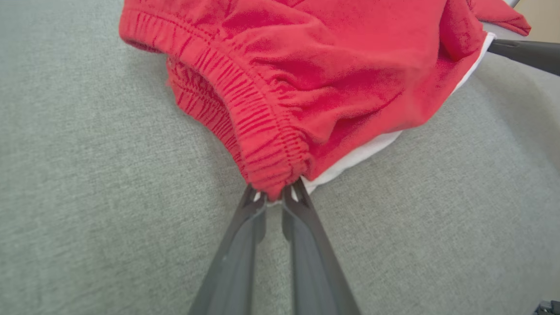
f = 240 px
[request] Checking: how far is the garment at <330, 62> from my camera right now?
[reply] Approximately 11 cm.
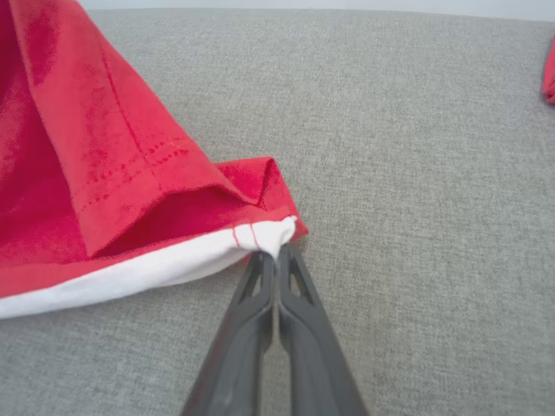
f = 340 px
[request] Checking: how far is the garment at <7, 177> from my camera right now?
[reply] Approximately 11 cm.
